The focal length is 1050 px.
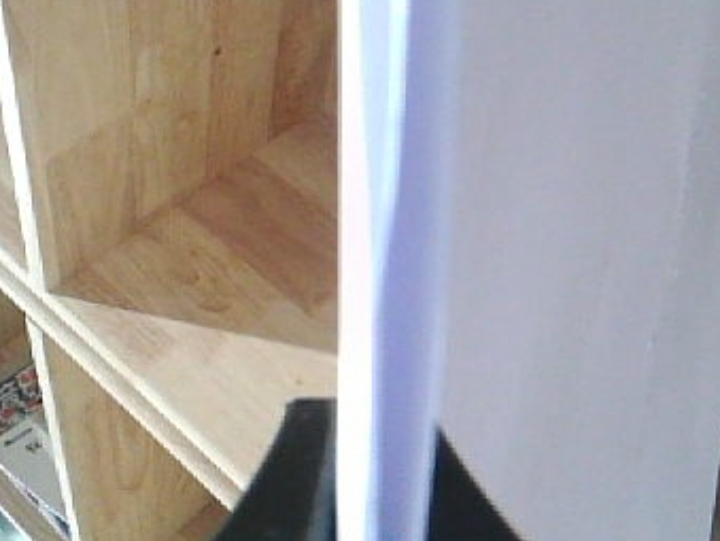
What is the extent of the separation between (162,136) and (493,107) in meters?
0.52

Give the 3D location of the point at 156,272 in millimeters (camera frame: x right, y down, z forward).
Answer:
(-131, 1, 681)

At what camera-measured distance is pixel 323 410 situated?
113 mm

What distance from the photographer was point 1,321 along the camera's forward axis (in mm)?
1144

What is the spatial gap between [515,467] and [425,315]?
0.10m

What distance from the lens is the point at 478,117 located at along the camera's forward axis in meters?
0.16

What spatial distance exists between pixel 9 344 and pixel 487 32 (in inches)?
43.39

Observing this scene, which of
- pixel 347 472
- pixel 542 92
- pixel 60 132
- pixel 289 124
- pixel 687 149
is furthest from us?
pixel 289 124

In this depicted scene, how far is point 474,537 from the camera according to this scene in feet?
0.29

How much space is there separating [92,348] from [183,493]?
0.43 metres

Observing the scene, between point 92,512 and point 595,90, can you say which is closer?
point 595,90

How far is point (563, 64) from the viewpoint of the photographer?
0.555ft

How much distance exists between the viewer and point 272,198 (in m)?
0.73

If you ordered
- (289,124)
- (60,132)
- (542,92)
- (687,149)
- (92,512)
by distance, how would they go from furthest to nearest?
1. (92,512)
2. (289,124)
3. (60,132)
4. (687,149)
5. (542,92)

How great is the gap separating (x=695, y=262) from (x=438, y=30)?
0.506 feet

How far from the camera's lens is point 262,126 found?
73.8 cm

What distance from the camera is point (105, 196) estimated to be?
64.6cm

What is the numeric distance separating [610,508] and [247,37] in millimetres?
492

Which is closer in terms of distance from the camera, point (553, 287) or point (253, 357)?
point (553, 287)

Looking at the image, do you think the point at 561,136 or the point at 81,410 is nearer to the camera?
the point at 561,136

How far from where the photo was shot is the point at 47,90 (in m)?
0.55

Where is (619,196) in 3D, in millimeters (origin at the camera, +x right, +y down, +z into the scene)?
(47, -13, 190)

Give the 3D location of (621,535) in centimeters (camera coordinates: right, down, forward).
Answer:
(5.8, 5.9, 23.9)
